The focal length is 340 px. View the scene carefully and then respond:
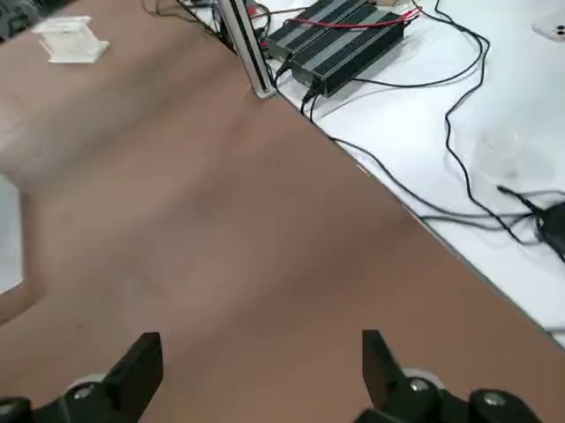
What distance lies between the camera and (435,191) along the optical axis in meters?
0.563

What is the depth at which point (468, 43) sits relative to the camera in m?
0.725

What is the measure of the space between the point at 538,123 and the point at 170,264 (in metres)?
0.690

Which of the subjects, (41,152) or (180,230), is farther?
(41,152)

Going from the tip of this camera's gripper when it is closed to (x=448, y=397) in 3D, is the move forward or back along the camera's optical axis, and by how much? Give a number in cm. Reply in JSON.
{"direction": "back", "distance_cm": 5.7}

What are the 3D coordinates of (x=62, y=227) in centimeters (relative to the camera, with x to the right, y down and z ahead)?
(-48.4, 3.3, 74.2)

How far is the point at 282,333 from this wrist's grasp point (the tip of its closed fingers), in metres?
0.369

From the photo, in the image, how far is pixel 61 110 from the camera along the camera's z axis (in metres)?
1.005

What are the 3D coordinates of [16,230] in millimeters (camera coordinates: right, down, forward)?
(-590, 39, 748)

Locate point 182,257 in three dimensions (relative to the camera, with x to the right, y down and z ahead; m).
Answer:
(-0.184, 0.082, 0.619)

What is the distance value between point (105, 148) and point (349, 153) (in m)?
0.606

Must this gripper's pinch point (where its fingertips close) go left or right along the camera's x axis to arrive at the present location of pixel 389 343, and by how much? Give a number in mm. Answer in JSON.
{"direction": "right", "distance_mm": 152}

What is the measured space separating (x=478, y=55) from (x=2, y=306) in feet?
3.556

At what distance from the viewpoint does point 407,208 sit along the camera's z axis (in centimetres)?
56.2

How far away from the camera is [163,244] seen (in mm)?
645

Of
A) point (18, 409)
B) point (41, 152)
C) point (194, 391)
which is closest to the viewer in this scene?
point (18, 409)

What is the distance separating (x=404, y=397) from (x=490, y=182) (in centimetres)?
55.1

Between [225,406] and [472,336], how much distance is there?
34.5 centimetres

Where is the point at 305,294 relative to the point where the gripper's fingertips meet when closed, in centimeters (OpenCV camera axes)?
(4.1, 7.2, 37.0)

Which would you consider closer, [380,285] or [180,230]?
[380,285]

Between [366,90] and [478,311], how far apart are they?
48.7 cm

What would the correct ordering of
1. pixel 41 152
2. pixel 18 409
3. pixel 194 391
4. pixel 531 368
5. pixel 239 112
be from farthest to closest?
pixel 41 152, pixel 239 112, pixel 194 391, pixel 531 368, pixel 18 409

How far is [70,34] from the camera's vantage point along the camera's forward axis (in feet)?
3.567

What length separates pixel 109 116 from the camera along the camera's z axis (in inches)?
36.34

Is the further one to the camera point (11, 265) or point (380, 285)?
point (11, 265)

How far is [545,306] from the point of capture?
0.439m

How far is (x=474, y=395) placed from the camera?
0.091m
